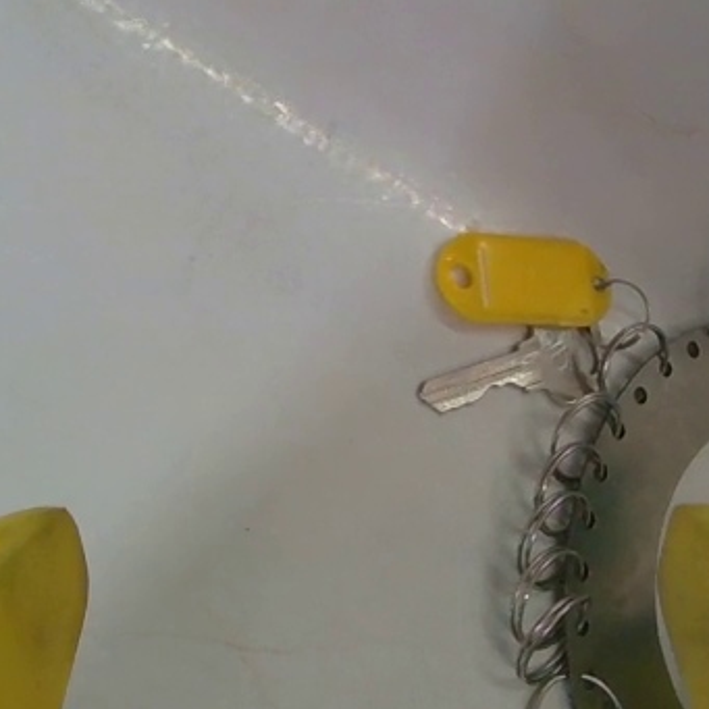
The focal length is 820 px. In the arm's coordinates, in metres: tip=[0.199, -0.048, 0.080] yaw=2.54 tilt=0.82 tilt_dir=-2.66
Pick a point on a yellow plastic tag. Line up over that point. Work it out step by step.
Yellow plastic tag: at (520, 281)
Going straight down, the gripper lands at: (204, 513)
Gap right in the picture ≈ 0.072 m
Gap up in the picture ≈ 0.049 m
Picture right, in the arm's axes = (cos(yaw), sin(yaw)) = (cos(2.54), sin(2.54)) = (-0.824, 0.566)
Picture up, in the arm's axes = (-sin(yaw), cos(yaw)) = (-0.566, -0.824)
Move = gap right × picture right + gap up × picture up = 0.072 × (-0.824, 0.566) + 0.049 × (-0.566, -0.824) = (-0.087, 0.000) m
Target = tip + move = (0.199, -0.048) + (-0.087, 0.000) = (0.112, -0.048) m
Distance to move = √((-0.087)² + 0.000²) = 0.087 m
Lined up already (within 0.02 m)? 0.087 ≥ 0.02, so no
